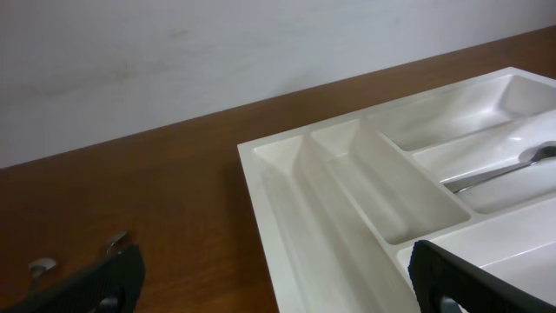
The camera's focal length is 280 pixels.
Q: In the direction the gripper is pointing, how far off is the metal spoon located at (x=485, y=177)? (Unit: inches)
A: 8.0in.
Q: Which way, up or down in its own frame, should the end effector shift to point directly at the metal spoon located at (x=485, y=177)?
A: Down.
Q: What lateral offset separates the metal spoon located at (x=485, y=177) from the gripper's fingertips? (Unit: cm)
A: Right: 23.4cm.
